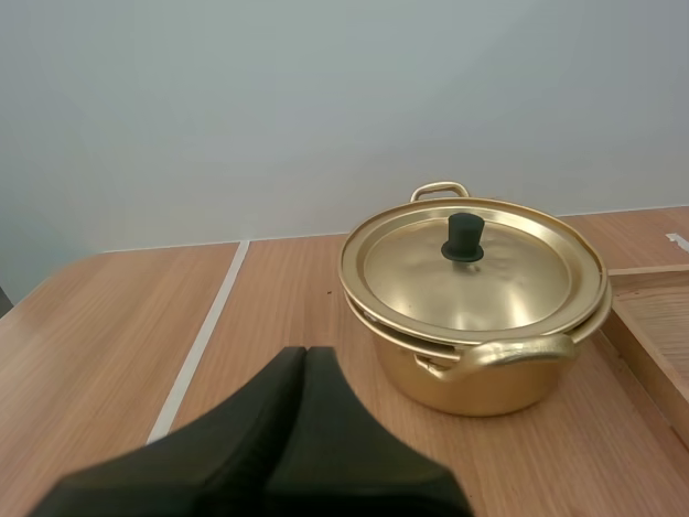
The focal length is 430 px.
In this photo, of the black knob at (464, 237) and the spot at pixel (530, 375), the one closer to the camera is the spot at pixel (530, 375).
Measured from the camera, the spot at pixel (323, 302) is 0.39 m away.
The z-distance from the camera to the spot at pixel (53, 73) is 0.42 m.
Between the spot at pixel (367, 402) and the spot at pixel (576, 40), the nearer to the camera turns out to be the spot at pixel (367, 402).
The spot at pixel (311, 289) lies at roughly 0.41 m from the camera.
The real-world distance between the spot at pixel (311, 289) and the spot at pixel (576, 40) is approximately 0.34 m.
The actual distance between the spot at pixel (367, 402) and the black knob at (464, 237) is close to 0.13 m.
The estimated depth of the spot at pixel (576, 114) from the camera is 0.43 m.
